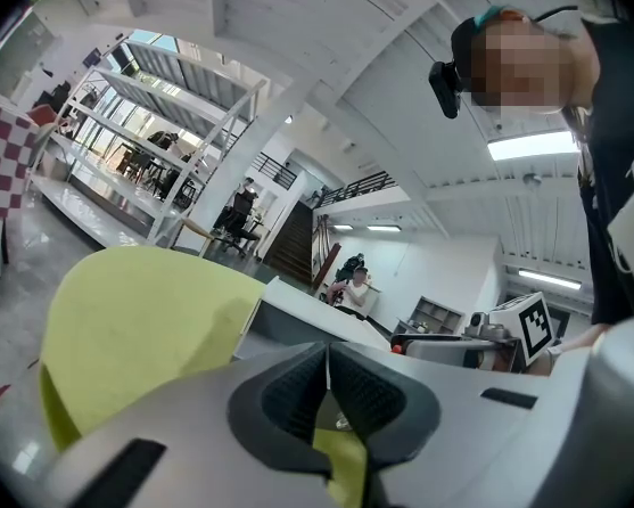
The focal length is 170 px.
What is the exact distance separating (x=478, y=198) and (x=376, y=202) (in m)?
1.99

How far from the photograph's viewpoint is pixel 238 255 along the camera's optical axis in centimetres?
294.5

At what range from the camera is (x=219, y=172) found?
1467 millimetres

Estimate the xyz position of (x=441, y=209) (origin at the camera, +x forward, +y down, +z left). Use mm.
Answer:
(2624, -828, -2214)

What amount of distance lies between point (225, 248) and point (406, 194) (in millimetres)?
3129

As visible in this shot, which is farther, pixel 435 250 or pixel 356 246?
pixel 356 246

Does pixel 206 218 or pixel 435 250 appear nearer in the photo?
pixel 206 218

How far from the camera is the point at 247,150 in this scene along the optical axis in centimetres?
155.5

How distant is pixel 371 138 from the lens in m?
2.02

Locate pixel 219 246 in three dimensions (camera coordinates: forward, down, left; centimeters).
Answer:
(273.5, -13.3, 166.7)

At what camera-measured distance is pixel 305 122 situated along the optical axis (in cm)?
544.8

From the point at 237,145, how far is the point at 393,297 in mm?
3789

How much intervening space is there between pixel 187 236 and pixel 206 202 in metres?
0.39

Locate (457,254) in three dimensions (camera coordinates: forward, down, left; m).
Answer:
(2.703, -0.006, -2.651)

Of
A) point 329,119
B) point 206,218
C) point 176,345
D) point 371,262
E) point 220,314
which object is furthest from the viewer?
point 371,262

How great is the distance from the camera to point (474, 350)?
4.69 inches

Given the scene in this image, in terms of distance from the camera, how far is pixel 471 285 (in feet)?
7.32

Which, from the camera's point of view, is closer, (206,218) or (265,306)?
(265,306)

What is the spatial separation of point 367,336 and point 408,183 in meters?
2.74

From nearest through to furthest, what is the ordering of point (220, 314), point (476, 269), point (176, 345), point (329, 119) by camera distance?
point (176, 345) < point (220, 314) < point (329, 119) < point (476, 269)

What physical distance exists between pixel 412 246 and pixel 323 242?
2.12 m

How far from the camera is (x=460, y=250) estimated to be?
2.67m

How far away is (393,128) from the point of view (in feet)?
6.04
